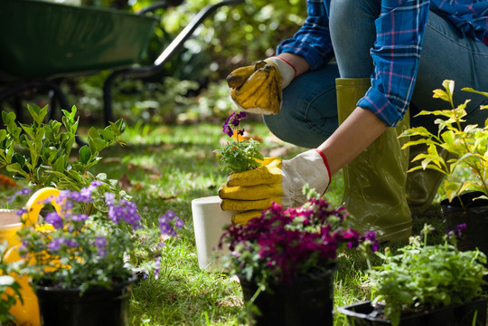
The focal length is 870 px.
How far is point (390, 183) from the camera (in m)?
1.78
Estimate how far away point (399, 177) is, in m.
1.80
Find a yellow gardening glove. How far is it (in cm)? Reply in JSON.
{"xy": [274, 185], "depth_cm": 153.1}
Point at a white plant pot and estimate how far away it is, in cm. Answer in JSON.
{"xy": [210, 231], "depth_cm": 158.2}
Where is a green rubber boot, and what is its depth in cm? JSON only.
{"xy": [375, 174], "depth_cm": 178.4}
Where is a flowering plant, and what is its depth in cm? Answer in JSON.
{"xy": [87, 239], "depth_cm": 128.8}
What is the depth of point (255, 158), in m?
1.56
